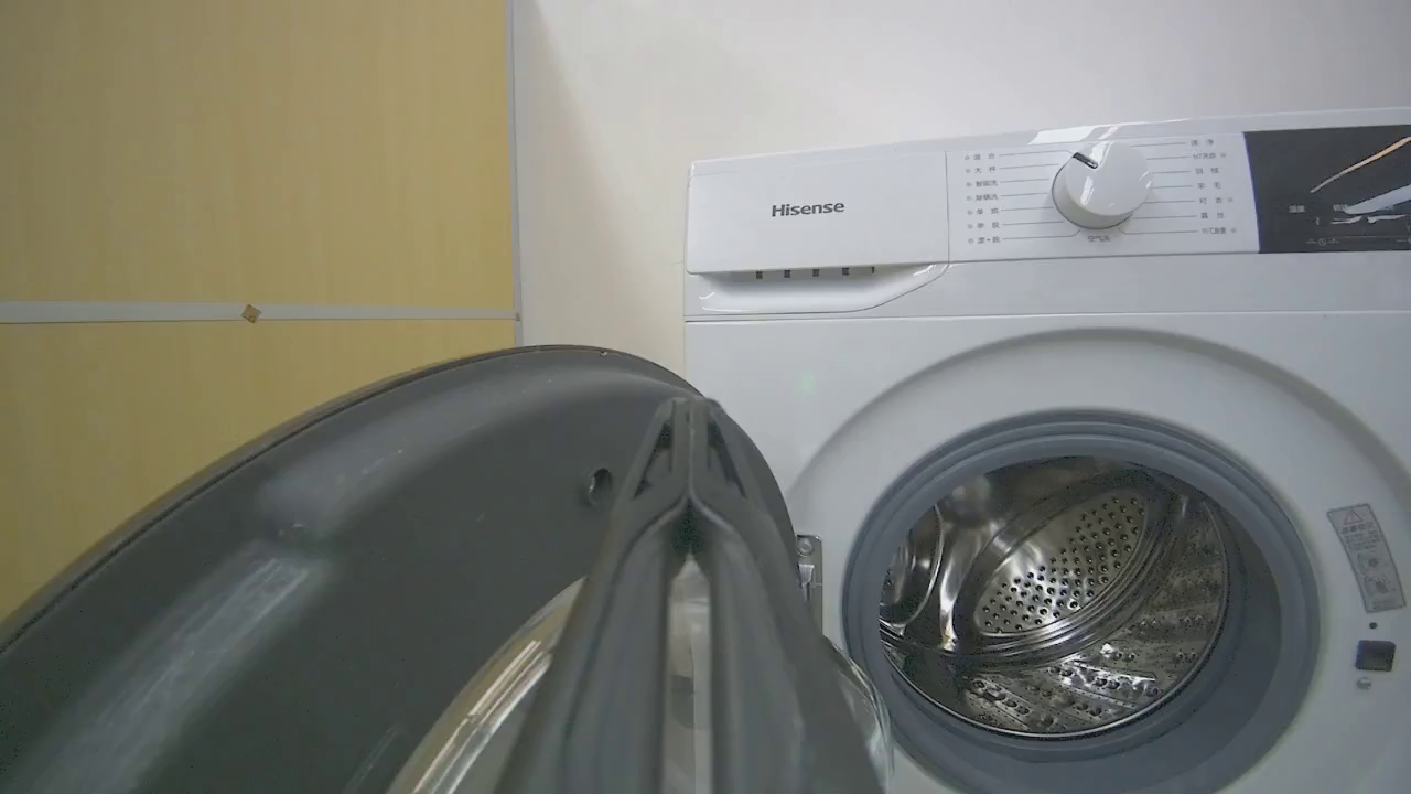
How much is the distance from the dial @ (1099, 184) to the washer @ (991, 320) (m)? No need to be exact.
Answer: The 3D distance between the dial @ (1099, 184) and the washer @ (991, 320) comes to 0.12 meters.
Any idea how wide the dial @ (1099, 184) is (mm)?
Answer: Side to side, the width of the dial @ (1099, 184) is about 65 millimeters.
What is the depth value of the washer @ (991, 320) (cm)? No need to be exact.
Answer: Along the camera's viewing axis, the washer @ (991, 320) is 39 centimeters out.
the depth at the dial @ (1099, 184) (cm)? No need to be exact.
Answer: In this image, the depth of the dial @ (1099, 184) is roughly 36 centimeters.
